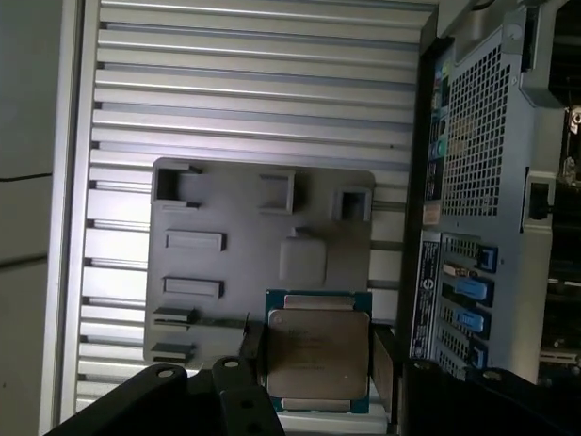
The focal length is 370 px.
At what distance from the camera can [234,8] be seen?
368 millimetres

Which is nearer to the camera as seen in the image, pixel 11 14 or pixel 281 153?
pixel 281 153

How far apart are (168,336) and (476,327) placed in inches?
10.98

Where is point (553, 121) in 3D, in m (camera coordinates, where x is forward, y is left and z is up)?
(0.197, -0.140, 0.052)

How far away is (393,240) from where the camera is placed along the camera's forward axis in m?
0.372

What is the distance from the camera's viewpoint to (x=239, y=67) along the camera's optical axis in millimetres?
370

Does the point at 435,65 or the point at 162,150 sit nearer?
the point at 435,65

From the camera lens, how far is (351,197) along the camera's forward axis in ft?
1.140

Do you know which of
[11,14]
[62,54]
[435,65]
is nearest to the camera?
[435,65]

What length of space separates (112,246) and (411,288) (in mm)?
299

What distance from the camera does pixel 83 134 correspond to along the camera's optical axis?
372 mm

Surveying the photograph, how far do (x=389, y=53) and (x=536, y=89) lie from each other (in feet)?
0.607

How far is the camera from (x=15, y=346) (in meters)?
1.213

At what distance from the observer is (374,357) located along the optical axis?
0.504ft

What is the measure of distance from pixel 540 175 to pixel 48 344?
1.469 ft

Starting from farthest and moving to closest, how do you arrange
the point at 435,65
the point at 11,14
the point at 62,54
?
1. the point at 11,14
2. the point at 62,54
3. the point at 435,65

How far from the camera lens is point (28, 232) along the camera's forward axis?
1.201 meters

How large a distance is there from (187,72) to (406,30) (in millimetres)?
219

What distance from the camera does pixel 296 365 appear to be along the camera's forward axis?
15.7 cm

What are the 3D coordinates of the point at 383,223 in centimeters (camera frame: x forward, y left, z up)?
(37.1, -9.3, -0.6)

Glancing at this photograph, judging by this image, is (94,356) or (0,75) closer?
(94,356)

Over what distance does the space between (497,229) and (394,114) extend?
0.183 metres

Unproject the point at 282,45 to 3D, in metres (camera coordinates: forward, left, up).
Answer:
(0.369, 0.007, 0.170)
